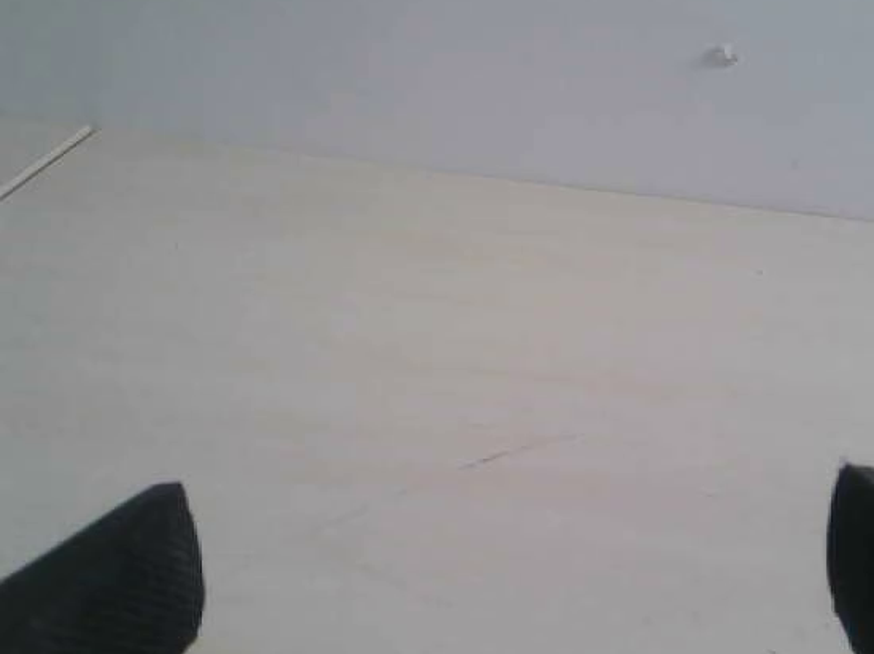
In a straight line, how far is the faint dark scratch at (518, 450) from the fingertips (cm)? 28.6
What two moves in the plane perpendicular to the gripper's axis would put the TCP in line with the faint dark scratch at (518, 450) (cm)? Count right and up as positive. (0.5, -13.2)
